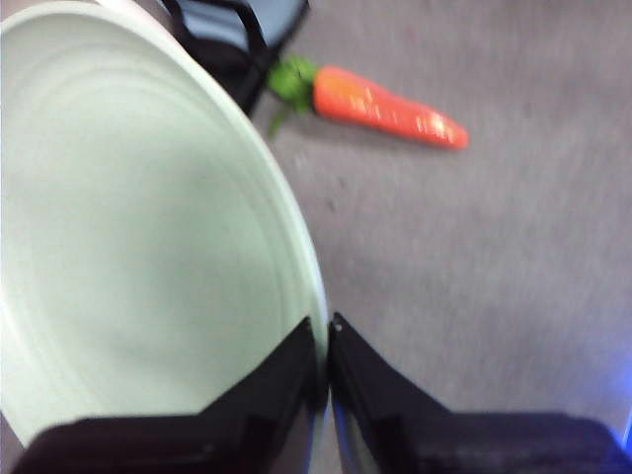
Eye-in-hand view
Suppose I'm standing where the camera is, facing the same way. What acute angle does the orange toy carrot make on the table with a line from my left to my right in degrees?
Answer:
31°
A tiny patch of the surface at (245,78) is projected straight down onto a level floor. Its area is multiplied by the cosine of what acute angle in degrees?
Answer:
11°
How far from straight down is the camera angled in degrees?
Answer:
23°
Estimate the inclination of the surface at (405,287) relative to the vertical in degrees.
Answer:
90°
